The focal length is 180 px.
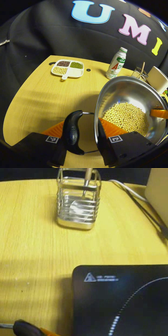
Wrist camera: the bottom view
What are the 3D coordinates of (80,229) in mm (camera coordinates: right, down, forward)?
(-6, -48, 337)

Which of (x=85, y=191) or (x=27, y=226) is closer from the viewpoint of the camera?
(x=85, y=191)

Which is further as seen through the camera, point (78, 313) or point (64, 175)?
point (64, 175)

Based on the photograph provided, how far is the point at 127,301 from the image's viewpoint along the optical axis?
0.192 meters

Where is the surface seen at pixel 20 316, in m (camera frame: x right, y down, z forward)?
(-0.076, 0.097, 0.203)

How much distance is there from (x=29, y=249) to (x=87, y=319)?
0.560 feet

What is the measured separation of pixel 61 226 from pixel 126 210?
0.183 m

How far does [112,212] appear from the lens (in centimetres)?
39.7

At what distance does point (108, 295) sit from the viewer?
0.194 m

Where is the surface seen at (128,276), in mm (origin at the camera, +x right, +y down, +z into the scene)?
(59, 33, 215)

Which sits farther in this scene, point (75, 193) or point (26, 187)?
point (26, 187)

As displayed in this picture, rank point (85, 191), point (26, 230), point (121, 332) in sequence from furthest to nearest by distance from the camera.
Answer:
point (26, 230) → point (85, 191) → point (121, 332)

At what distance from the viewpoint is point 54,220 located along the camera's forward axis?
0.345 metres

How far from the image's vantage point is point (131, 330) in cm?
16.9

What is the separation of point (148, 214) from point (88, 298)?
0.321 metres

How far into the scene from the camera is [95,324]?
16.9cm

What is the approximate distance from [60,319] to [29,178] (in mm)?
563

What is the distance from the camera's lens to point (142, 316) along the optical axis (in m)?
0.181

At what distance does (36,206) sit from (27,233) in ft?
0.340

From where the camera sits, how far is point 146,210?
1.399 feet

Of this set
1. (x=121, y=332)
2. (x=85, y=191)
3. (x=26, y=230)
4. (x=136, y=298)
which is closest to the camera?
(x=121, y=332)

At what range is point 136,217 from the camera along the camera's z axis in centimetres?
39.8

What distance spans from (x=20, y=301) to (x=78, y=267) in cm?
9.4
